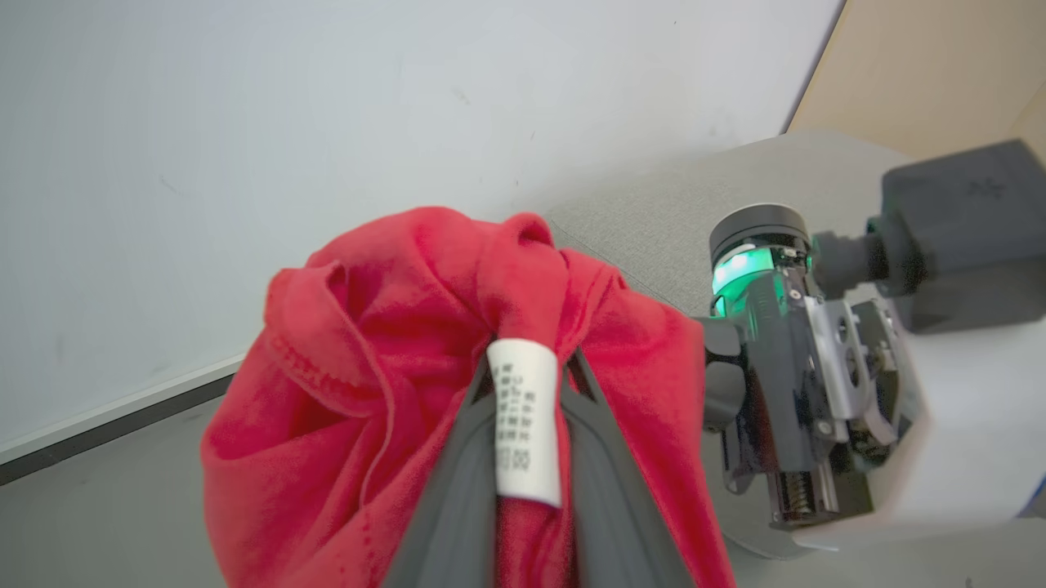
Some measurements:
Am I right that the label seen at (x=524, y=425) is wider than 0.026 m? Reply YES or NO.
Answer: NO
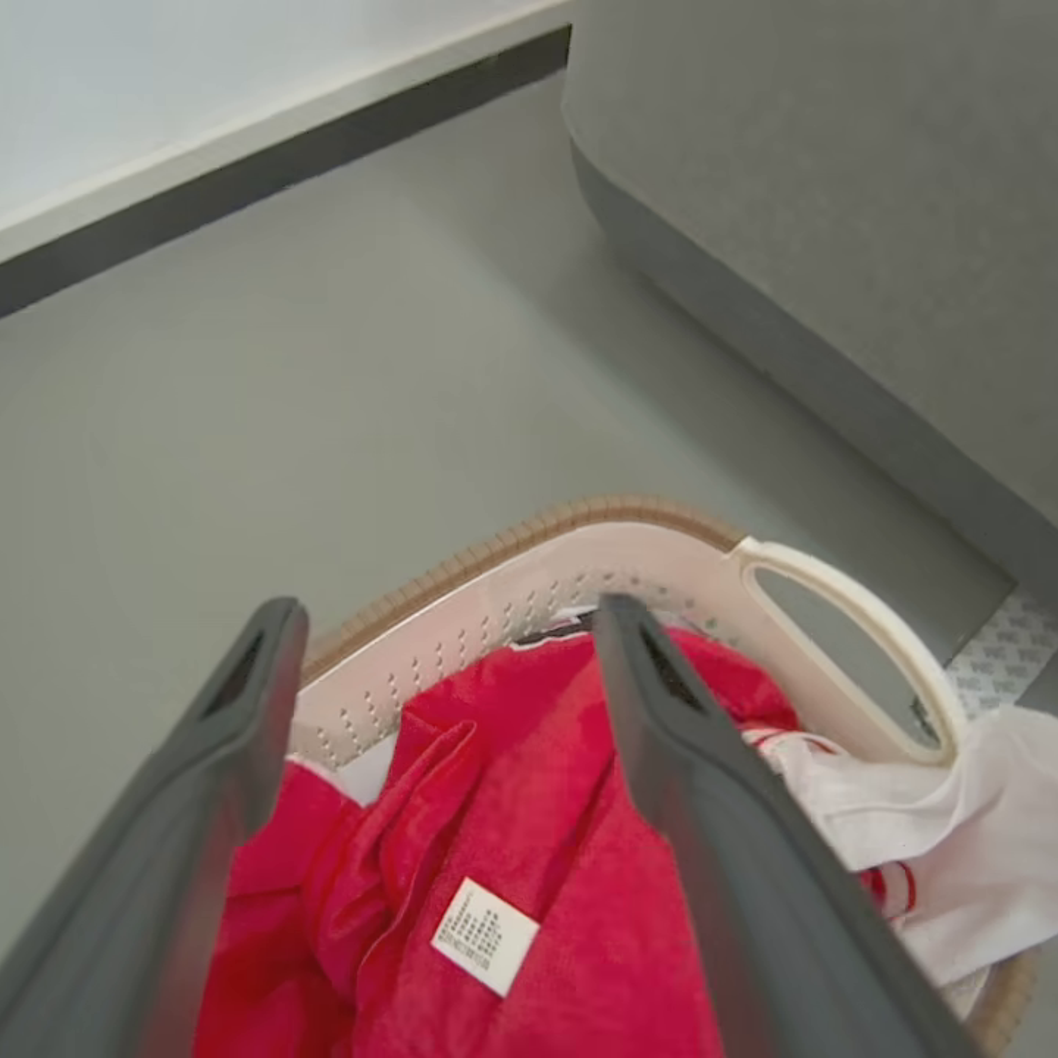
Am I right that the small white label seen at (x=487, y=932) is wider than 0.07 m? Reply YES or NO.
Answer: NO
